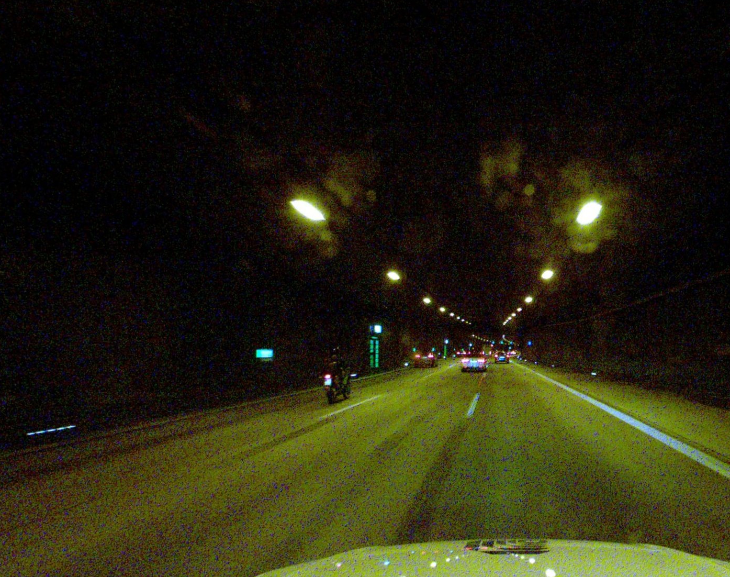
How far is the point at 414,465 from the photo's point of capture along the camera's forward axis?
22.2ft

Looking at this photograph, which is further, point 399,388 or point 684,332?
point 399,388

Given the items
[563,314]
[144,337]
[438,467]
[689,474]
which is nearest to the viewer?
[689,474]

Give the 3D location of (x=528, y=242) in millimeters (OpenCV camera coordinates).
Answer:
(6035, -1765, 18263)

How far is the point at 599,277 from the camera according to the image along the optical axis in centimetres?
2161

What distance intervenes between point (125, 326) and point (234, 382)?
557 centimetres

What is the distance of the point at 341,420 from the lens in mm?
12027

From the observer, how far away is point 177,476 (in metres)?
7.09

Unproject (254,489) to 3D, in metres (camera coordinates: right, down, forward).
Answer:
(-1.23, 2.29, 6.19)

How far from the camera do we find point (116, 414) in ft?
45.5

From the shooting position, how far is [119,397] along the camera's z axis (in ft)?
47.4

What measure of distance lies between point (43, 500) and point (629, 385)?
19451 millimetres

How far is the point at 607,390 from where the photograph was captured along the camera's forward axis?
56.7ft

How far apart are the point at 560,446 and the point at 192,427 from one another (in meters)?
8.17

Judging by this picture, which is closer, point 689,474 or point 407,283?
point 689,474

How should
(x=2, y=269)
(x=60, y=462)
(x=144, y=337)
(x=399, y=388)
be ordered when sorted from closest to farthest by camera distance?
1. (x=60, y=462)
2. (x=2, y=269)
3. (x=144, y=337)
4. (x=399, y=388)

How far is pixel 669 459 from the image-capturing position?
6000mm

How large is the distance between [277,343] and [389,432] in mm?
14073

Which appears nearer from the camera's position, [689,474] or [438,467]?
[689,474]

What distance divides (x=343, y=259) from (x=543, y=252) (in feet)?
27.4

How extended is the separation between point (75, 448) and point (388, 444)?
529 cm

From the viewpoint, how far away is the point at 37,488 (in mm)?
6996

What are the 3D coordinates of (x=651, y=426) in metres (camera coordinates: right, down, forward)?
(5.59, 2.65, 8.83)
